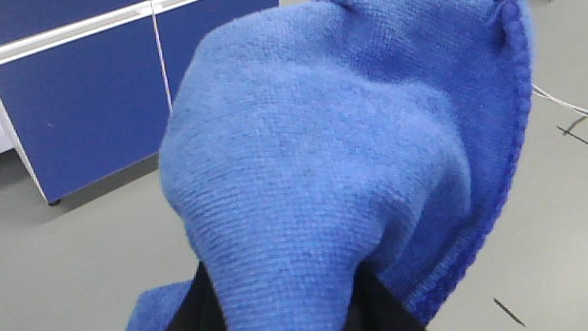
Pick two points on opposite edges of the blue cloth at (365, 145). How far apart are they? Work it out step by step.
True span ≈ 8.5 cm
Endpoints: (306, 3), (434, 311)
Span in the image = √((434 - 306)² + (311 - 3)²) = 334 px
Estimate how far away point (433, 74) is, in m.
0.128
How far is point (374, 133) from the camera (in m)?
0.109
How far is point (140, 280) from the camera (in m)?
1.310
